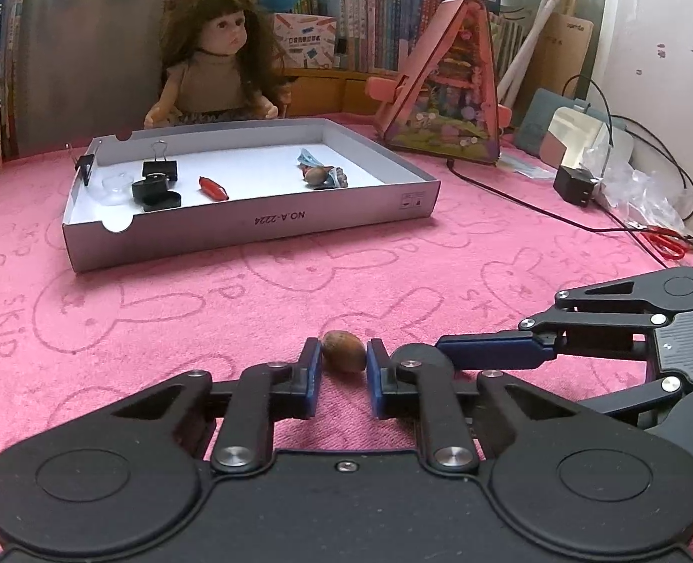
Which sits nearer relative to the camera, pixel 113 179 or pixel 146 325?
pixel 146 325

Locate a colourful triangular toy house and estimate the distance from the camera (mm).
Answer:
[453,93], 478 mm

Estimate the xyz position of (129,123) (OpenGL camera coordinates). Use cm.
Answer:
(-31.7, 22.5, -43.9)

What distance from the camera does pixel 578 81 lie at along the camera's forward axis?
0.595m

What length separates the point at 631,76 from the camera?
492 mm

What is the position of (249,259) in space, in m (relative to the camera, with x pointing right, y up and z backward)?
(-0.064, 0.014, -0.241)

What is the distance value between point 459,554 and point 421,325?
179 mm

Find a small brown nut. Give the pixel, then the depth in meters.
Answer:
(343, 352), 0.159 meters

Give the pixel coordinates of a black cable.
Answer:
(523,203)

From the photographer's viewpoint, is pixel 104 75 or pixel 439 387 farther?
pixel 104 75

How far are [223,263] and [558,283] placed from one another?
259mm

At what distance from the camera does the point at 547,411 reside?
0.076 metres

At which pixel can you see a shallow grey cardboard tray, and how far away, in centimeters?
(248,224), 24.5 centimeters

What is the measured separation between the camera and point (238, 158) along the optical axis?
399mm

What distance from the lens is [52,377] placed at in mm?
136

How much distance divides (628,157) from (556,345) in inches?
24.42

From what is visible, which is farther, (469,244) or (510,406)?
(469,244)

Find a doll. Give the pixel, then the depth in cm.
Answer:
[218,58], 40.7 cm

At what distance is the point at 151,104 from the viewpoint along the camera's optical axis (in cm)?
44.6

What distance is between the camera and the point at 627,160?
20.25 inches

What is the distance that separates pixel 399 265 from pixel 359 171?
0.605ft

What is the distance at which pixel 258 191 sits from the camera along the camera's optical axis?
332 millimetres
